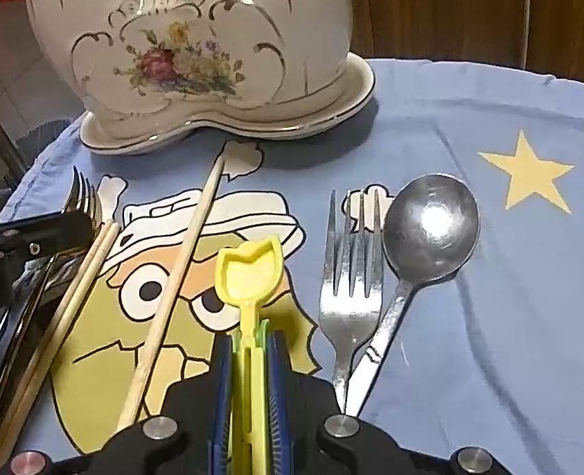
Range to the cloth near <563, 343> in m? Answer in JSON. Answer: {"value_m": 0.130}
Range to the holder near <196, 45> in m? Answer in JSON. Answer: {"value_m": 0.180}
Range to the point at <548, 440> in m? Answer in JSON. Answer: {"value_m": 0.109}
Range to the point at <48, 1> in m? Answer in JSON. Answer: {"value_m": 0.161}
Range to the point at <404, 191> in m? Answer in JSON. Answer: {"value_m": 0.182}
